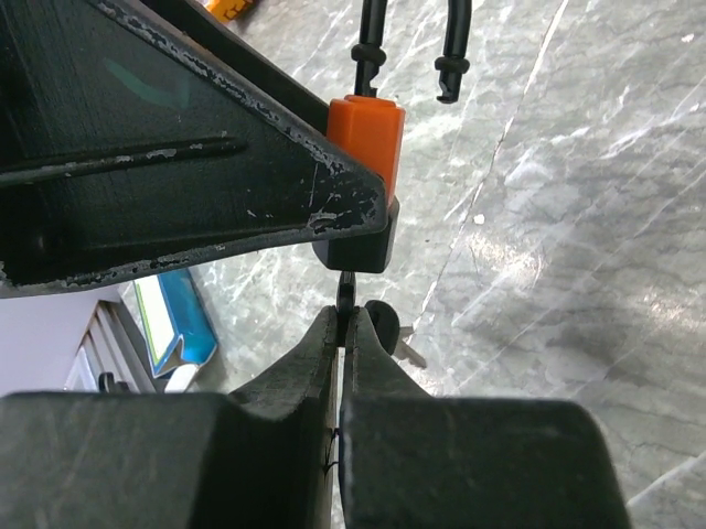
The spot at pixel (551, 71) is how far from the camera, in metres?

0.235 metres.

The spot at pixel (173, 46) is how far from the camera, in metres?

0.080 metres.

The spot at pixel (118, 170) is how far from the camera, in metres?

0.090 metres.

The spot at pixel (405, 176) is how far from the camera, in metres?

0.290 metres.

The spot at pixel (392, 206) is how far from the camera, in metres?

0.114 metres.

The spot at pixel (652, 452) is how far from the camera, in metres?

0.162 metres.

